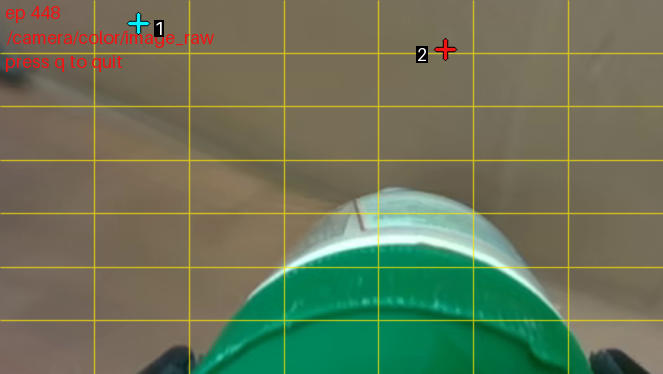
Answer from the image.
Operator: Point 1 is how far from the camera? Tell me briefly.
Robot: It's roughly 53.1 centimetres from the lens.
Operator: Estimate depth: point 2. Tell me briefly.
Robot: Roughly 36.1 centimetres.
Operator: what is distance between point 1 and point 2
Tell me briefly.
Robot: Estimated: 30.6 centimetres.
